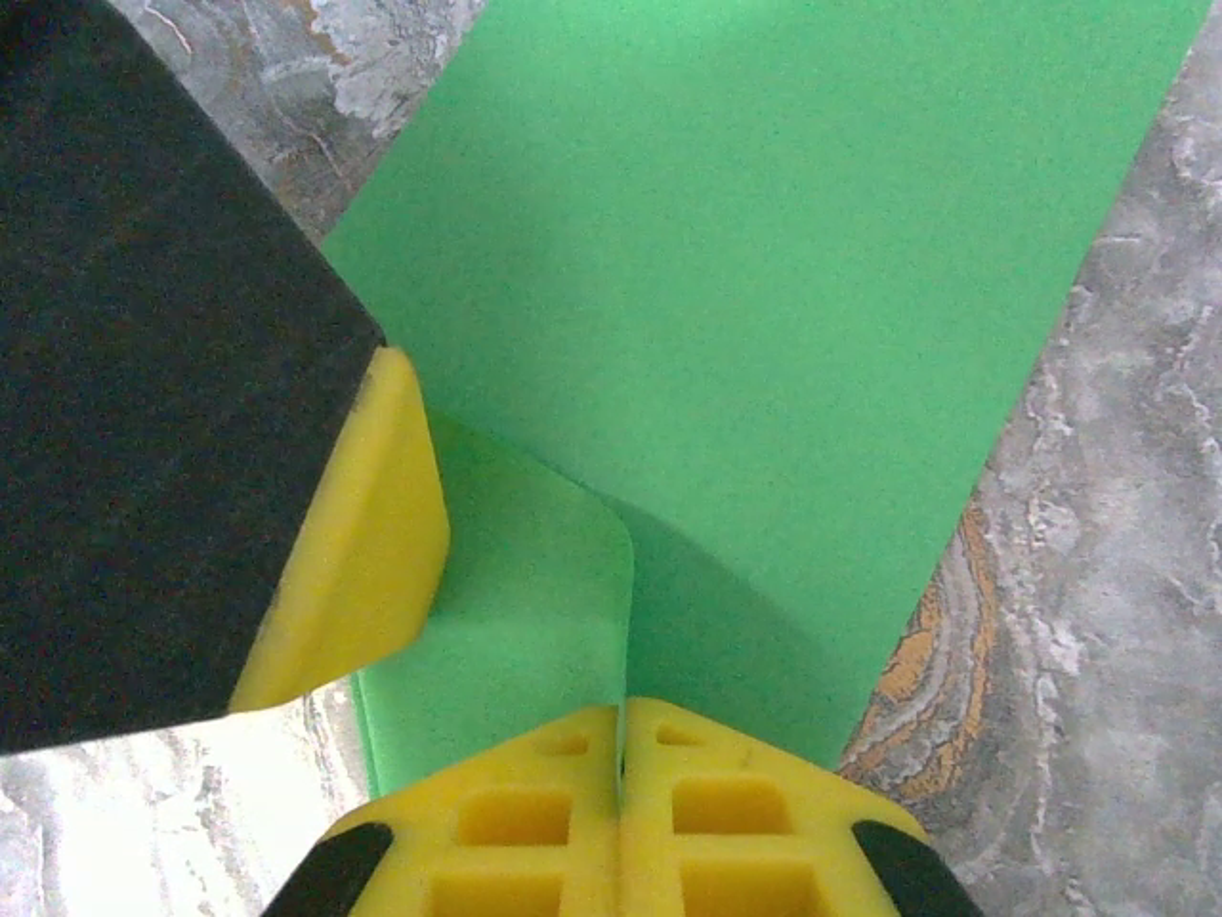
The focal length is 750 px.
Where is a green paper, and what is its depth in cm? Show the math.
Position in the image: (739, 256)
Endpoints: (424, 105), (1016, 394)
Size in the image = sqrt((1016 - 424)**2 + (394 - 105)**2) = 659 px
Physical size ~ 9.9 cm
Depth = focal length * physical size / size in the image = 750 * 9.9 / 659 = 11.3 cm
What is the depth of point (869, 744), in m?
0.093
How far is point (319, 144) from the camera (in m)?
0.121
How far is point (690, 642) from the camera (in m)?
0.097
